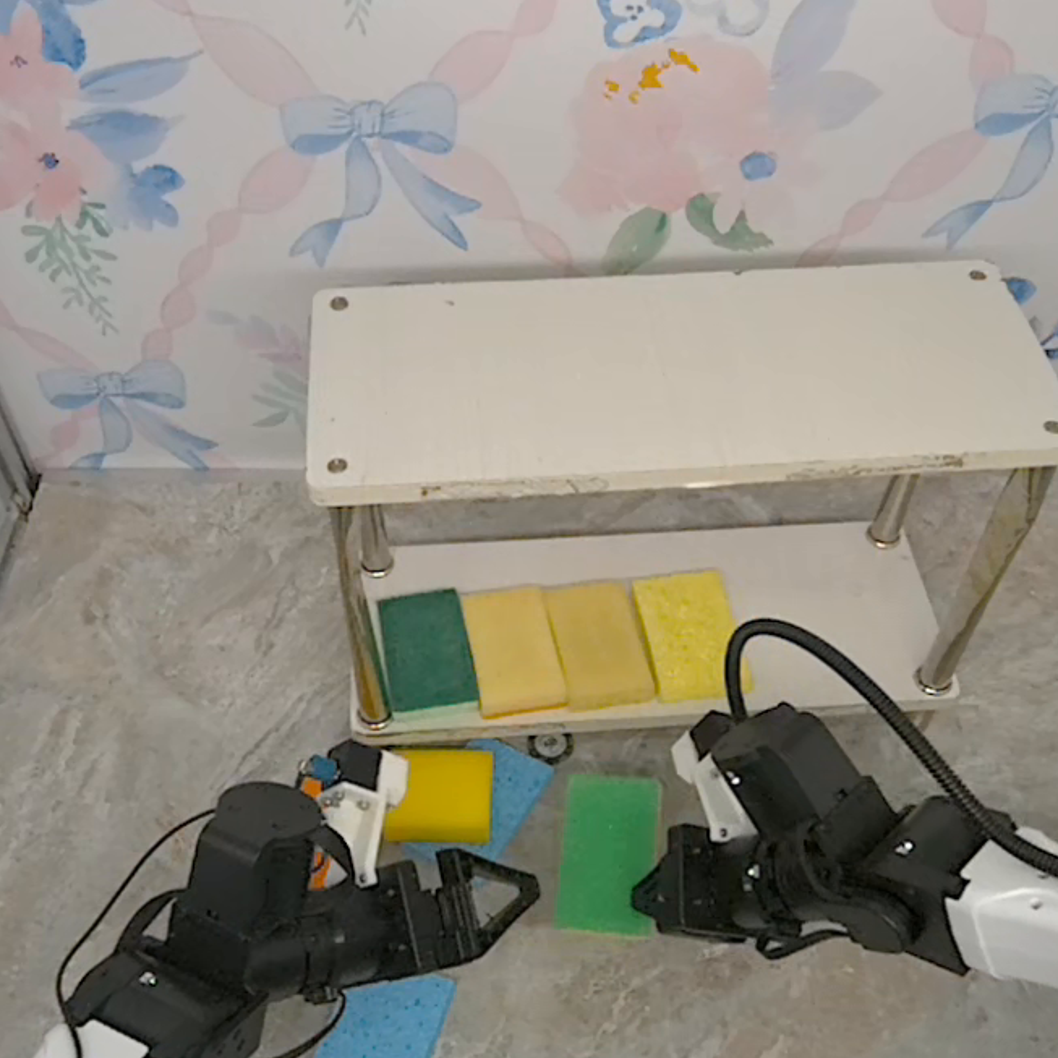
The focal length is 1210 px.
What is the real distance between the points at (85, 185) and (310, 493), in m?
0.46
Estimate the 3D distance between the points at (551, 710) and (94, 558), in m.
0.50
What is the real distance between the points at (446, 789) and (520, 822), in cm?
6.7
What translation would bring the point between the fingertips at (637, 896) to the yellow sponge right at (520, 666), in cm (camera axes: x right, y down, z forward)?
-8.3, -15.5, 13.5
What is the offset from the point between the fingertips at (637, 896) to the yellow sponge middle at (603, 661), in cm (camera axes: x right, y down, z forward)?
-1.5, -15.8, 14.0
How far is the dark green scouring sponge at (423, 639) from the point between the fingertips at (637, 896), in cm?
28.3
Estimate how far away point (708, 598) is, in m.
1.04
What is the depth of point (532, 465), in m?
0.76
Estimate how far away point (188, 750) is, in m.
1.03
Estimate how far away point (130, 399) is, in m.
1.20
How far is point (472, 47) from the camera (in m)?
0.94
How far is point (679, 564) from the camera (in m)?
1.07
